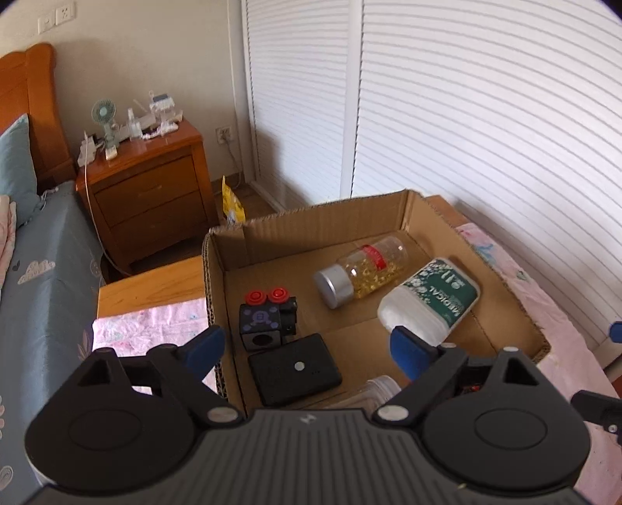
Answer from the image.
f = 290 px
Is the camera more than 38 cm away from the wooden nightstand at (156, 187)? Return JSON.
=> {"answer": true}
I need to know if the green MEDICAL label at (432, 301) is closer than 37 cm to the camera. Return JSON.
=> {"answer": true}
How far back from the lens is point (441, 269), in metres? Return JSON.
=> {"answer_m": 0.253}
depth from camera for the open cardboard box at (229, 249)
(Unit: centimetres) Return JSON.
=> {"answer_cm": 30.6}
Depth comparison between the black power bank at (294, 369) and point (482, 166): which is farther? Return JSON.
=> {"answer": "point (482, 166)"}
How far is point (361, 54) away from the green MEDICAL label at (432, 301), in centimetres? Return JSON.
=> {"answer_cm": 61.0}
